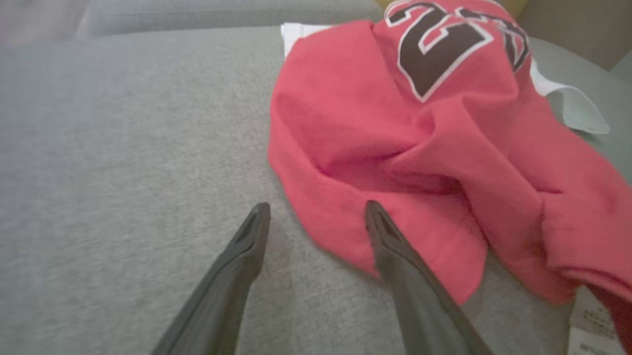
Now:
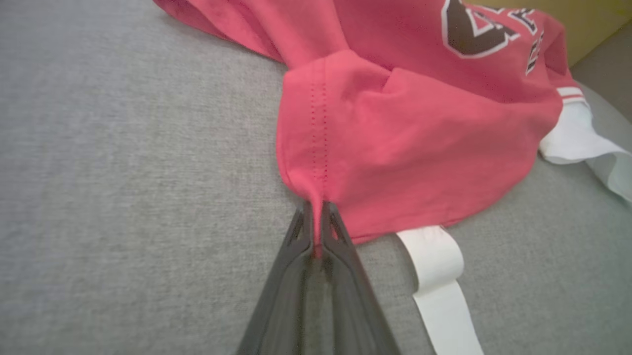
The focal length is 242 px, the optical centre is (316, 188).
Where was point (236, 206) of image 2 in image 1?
[166, 249]
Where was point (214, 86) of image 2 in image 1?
[135, 138]
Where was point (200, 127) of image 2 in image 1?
[123, 182]
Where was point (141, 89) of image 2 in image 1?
[64, 161]
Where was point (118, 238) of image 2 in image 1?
[50, 311]
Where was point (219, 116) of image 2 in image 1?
[142, 165]
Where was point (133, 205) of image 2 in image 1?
[61, 275]
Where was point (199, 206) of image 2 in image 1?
[127, 259]
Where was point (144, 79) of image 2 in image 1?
[66, 150]
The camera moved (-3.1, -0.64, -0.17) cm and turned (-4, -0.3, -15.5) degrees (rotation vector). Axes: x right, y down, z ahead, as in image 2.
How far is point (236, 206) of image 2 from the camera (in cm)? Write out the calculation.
Match in image 1: (166, 249)
Lens distortion: small
With the camera's turn undone = (166, 249) rotated by (4, 0.3, 15.5) degrees = (161, 190)
Disparity in x = 161 - 236 = -75 px
Pixels from centre = 161 - 316 = -155 px
Depth = (focal length · move right - pixels from centre · move ahead) / disparity = (242 · (-3.1) - (-155) · (-0.17)) / (-75) = (-750.2 - 26.35) / (-75) = -776.55 / (-75) = 10.4 cm
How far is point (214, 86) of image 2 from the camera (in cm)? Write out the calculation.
Match in image 1: (135, 138)
Lens distortion: small
With the camera's turn undone = (135, 138) rotated by (4, 0.3, 15.5) degrees = (155, 73)
Disparity in x = 155 - 214 = -59 px
Pixels from centre = 155 - 316 = -161 px
Depth = (focal length · move right - pixels from centre · move ahead) / disparity = (242 · (-3.1) - (-161) · (-0.17)) / (-59) = (-750.2 - 27.37) / (-59) = -777.57 / (-59) = 13.2 cm
